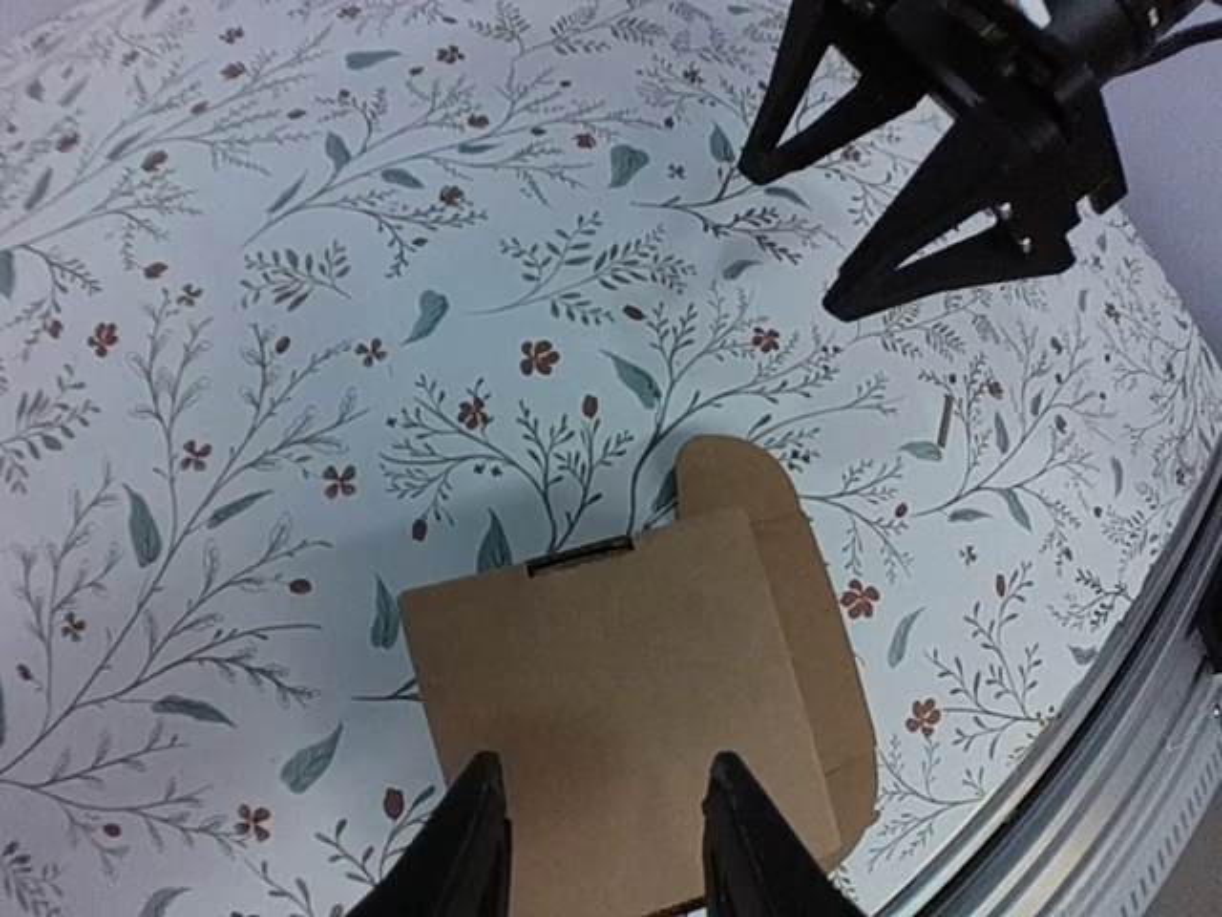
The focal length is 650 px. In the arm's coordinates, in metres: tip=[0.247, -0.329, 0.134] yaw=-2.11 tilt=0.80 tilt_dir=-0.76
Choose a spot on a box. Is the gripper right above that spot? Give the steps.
Box: pixel (604, 667)
Where the gripper would land: (548, 739)
Offset right in the image ≈ 0.014 m
Offset up in the image ≈ 0.020 m
Image right, in the arm's axes = (cos(yaw), sin(yaw)) = (cos(-2.11), sin(-2.11)) = (-0.513, -0.858)
Image up, in the arm's axes = (-sin(yaw), cos(yaw)) = (0.858, -0.513)
Move = offset right × image right + offset up × image up = 0.014 × (-0.513, -0.858) + 0.020 × (0.858, -0.513) = (0.010, -0.022) m
Target = tip + move = (0.247, -0.329) + (0.010, -0.022) = (0.257, -0.351) m
Distance to move = √(0.010² + (-0.022)²) = 0.024 m
Lined up (within 0.02 m)? 0.024 ≥ 0.02, so no
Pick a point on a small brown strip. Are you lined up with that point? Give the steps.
Small brown strip: pixel (948, 402)
Where the gripper would land: (548, 739)
Offset right in the image ≈ 0.208 m
Offset up in the image ≈ 0.143 m
Image right, in the arm's axes = (cos(yaw), sin(yaw)) = (cos(-2.11), sin(-2.11)) = (-0.513, -0.858)
Image up, in the arm's axes = (-sin(yaw), cos(yaw)) = (0.858, -0.513)
Move = offset right × image right + offset up × image up = 0.208 × (-0.513, -0.858) + 0.143 × (0.858, -0.513) = (0.016, -0.252) m
Target = tip + move = (0.247, -0.329) + (0.016, -0.252) = (0.263, -0.581) m
Distance to move = √(0.016² + (-0.252)²) = 0.253 m
Lined up (within 0.02 m)? 0.253 ≥ 0.02, so no
